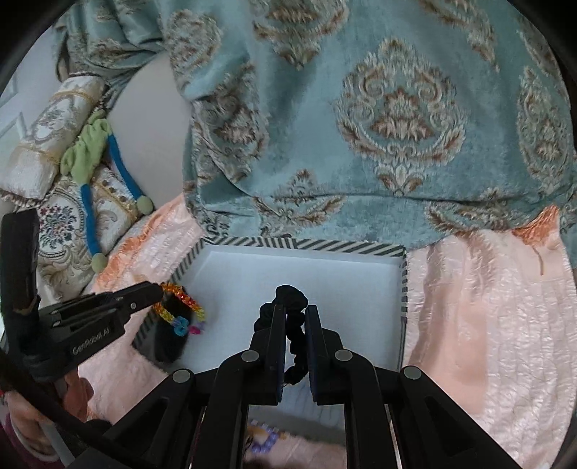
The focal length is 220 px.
Q1. closest to cam between the point at x=156, y=121 and the black scrunchie at x=291, y=296? Answer in a sentence.
A1. The closer one is the black scrunchie at x=291, y=296.

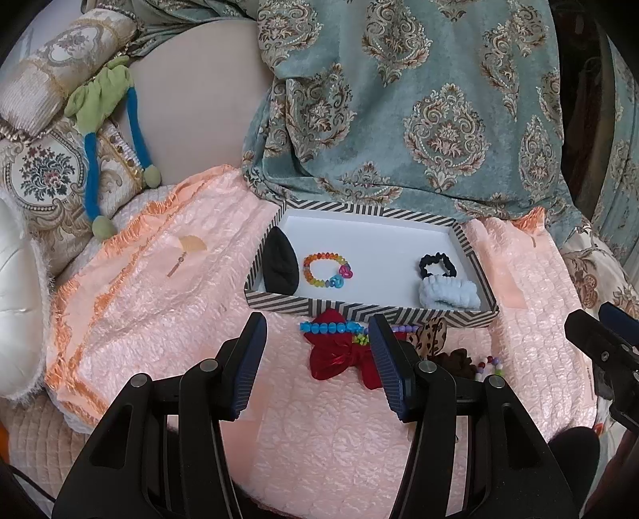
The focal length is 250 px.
Q2. closest to cam between the black pouch at x=282, y=262 and the striped box at x=360, y=310? Answer in a sentence.
A2. The closer one is the striped box.

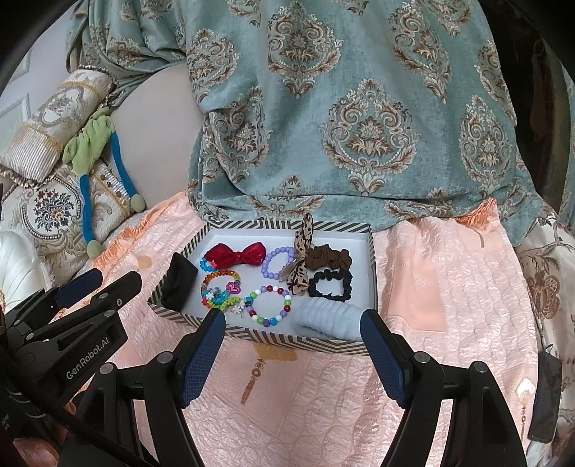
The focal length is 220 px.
Q3. closest to cam between the pink quilted spread at x=450, y=288 and the point at x=175, y=137? Answer in a sentence.
A3. The closer one is the pink quilted spread at x=450, y=288.

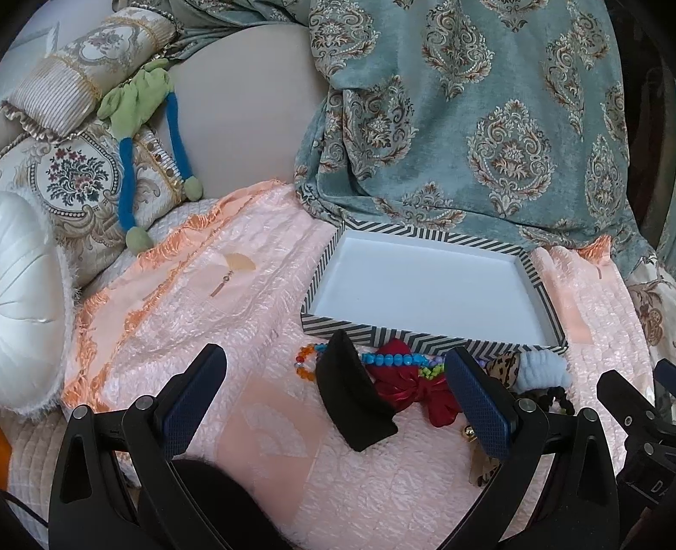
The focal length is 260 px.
Q4. closest to cam between the point at x=308, y=146 and the pale blue scrunchie at x=539, y=373? Answer in a sentence.
A4. The closer one is the pale blue scrunchie at x=539, y=373.

